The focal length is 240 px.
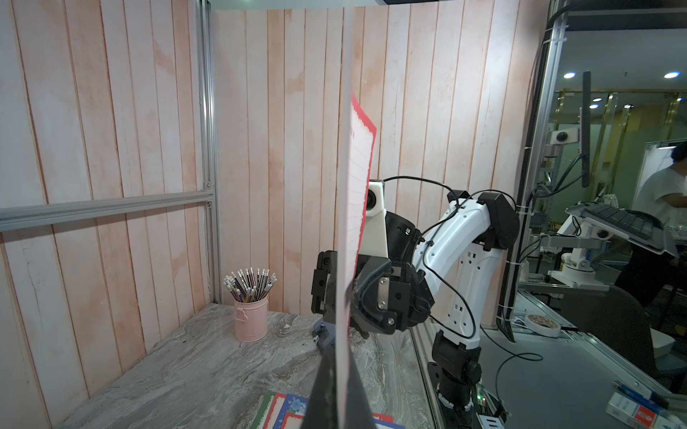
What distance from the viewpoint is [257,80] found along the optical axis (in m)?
0.774

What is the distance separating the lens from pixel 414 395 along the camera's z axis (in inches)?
20.98

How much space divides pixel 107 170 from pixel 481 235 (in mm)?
796

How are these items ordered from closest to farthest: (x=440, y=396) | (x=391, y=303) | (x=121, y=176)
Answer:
(x=391, y=303), (x=440, y=396), (x=121, y=176)

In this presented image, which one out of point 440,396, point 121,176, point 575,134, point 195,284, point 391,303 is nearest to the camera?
point 391,303

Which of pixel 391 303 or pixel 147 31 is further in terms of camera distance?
pixel 147 31

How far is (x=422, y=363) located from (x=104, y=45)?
100.6cm

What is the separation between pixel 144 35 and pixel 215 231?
534mm

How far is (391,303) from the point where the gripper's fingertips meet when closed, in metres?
0.151

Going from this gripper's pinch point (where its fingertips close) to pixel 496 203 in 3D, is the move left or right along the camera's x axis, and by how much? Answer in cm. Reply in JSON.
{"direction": "right", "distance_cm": 27.7}

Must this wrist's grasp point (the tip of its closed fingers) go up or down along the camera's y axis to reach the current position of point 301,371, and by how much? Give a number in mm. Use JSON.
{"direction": "down", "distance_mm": 294}

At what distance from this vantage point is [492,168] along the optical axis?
71.7cm

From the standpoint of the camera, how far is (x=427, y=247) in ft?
1.268

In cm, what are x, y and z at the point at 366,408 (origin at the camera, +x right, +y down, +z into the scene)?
(0.8, 4.7, 6.4)

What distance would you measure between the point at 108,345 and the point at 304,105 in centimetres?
76.5

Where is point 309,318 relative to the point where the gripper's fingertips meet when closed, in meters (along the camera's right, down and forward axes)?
(-0.091, 0.254, 0.695)

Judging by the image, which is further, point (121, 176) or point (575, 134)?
point (575, 134)

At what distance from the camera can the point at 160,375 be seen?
55.1 cm

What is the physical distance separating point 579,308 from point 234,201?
1516mm

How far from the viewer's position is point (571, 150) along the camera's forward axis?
647 mm

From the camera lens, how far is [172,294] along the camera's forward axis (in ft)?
2.311

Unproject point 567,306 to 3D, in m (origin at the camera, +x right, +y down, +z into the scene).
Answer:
(1.023, 0.360, 1.066)

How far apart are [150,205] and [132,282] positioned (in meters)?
0.182

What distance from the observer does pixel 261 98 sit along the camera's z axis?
2.564 feet

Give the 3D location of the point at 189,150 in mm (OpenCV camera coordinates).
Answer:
(-459, -200, 747)

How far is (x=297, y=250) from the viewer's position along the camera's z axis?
843 mm

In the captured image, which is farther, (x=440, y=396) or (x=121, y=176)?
(x=121, y=176)
